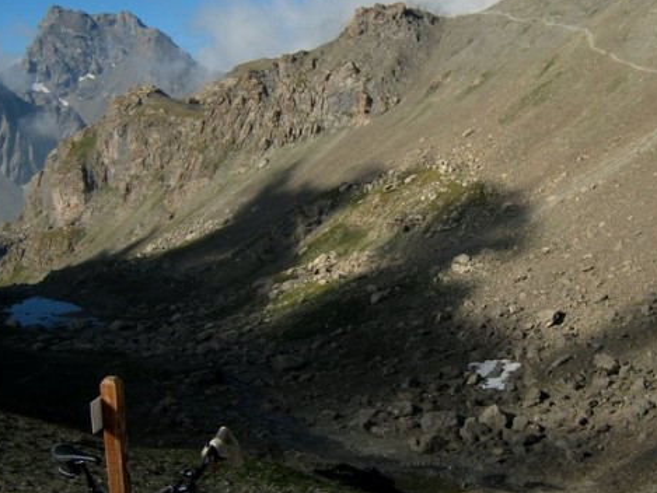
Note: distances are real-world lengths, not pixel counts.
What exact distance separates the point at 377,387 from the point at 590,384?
40.7ft

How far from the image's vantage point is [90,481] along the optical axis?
11.2 metres

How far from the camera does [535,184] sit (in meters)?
65.9

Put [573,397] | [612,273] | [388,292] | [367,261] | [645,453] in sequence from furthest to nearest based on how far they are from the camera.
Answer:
[367,261] → [388,292] → [612,273] → [573,397] → [645,453]

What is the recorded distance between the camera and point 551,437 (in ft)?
113

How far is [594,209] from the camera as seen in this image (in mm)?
55217

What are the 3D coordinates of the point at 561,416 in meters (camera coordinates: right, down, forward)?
(10.63, 7.80, 35.90)

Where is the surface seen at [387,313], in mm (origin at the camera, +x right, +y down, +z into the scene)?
(4043, 4555, 54802)

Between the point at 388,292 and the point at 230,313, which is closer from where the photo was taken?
the point at 388,292

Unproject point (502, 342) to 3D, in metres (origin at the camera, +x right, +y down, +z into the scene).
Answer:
(9.77, 5.40, 44.52)

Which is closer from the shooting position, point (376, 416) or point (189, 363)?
point (376, 416)

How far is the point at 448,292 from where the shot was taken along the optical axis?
53.7 metres

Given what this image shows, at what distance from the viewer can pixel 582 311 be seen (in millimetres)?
43396

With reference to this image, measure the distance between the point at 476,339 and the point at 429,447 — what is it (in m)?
11.0

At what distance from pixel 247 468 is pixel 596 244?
30791 mm

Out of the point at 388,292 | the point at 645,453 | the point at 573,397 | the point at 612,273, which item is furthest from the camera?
the point at 388,292

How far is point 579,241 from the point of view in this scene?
52067 mm

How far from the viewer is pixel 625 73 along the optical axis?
7534cm

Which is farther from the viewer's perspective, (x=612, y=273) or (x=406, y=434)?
(x=612, y=273)

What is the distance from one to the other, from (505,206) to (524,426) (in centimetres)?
3169

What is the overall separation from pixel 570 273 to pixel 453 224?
68.5 feet

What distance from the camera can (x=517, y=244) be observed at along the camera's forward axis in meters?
56.2

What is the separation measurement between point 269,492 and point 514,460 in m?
13.0
